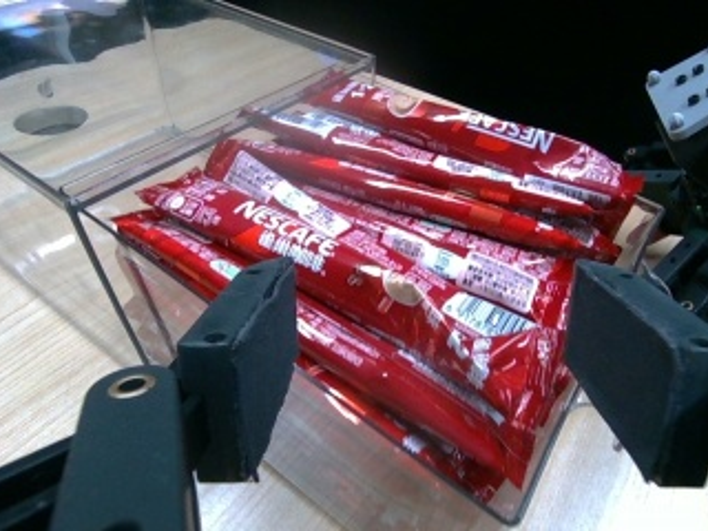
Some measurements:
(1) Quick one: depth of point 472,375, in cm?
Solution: The depth is 11.9 cm.
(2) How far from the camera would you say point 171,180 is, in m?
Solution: Somewhere near 0.172 m.
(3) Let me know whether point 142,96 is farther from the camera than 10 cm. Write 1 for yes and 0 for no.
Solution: 1
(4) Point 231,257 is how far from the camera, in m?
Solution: Looks like 0.154 m.
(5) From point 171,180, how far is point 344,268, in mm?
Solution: 77 mm or so.
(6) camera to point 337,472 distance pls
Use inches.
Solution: I'd say 6.0 in.
